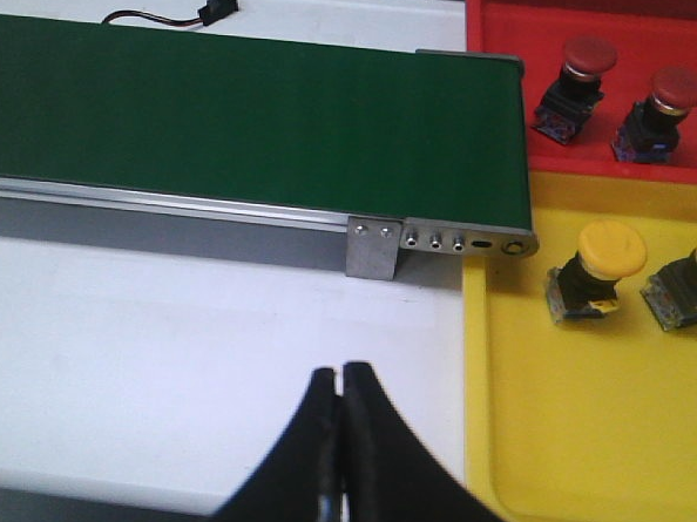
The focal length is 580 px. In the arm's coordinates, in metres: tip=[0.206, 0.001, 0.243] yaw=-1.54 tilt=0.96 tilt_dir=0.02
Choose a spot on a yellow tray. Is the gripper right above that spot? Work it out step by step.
Yellow tray: pixel (591, 413)
Where the gripper would land: below the picture
Gap right in the picture ≈ 0.151 m
Gap up in the picture ≈ 0.078 m
Picture right, in the arm's axes = (cos(yaw), sin(yaw)) = (cos(-1.54), sin(-1.54)) = (0.031, -1.000)
Picture up, in the arm's axes = (-sin(yaw), cos(yaw)) = (1.000, 0.031)
Move = gap right * picture right + gap up * picture up = 0.151 * (0.031, -1.000) + 0.078 * (1.000, 0.031) = (0.083, -0.149) m
Target = tip + move = (0.206, 0.001) + (0.083, -0.149) = (0.289, -0.148) m
Distance to move = sqrt(0.083^2 + (-0.149)^2) = 0.171 m
Lined up (within 0.02 m)? 0.171 >= 0.02, so no
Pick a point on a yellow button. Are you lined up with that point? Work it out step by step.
Yellow button: pixel (613, 249)
Where the gripper would land: below the picture
Gap right in the picture ≈ 0.152 m
Gap up in the picture ≈ 0.144 m
Picture right, in the arm's axes = (cos(yaw), sin(yaw)) = (cos(-1.54), sin(-1.54)) = (0.031, -1.000)
Picture up, in the arm's axes = (-sin(yaw), cos(yaw)) = (1.000, 0.031)
Move = gap right * picture right + gap up * picture up = 0.152 * (0.031, -1.000) + 0.144 * (1.000, 0.031) = (0.149, -0.148) m
Target = tip + move = (0.206, 0.001) + (0.149, -0.148) = (0.355, -0.147) m
Distance to move = sqrt(0.149^2 + (-0.148)^2) = 0.210 m
Lined up (within 0.02 m)? 0.210 >= 0.02, so no
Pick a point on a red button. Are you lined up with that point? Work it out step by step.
Red button: pixel (681, 87)
Where the gripper would land: below the picture
Gap right in the picture ≈ 0.231 m
Gap up in the picture ≈ 0.273 m
Picture right, in the arm's axes = (cos(yaw), sin(yaw)) = (cos(-1.54), sin(-1.54)) = (0.031, -1.000)
Picture up, in the arm's axes = (-sin(yaw), cos(yaw)) = (1.000, 0.031)
Move = gap right * picture right + gap up * picture up = 0.231 * (0.031, -1.000) + 0.273 * (1.000, 0.031) = (0.280, -0.223) m
Target = tip + move = (0.206, 0.001) + (0.280, -0.223) = (0.486, -0.222) m
Distance to move = sqrt(0.280^2 + (-0.223)^2) = 0.358 m
Lined up (within 0.02 m)? 0.358 >= 0.02, so no
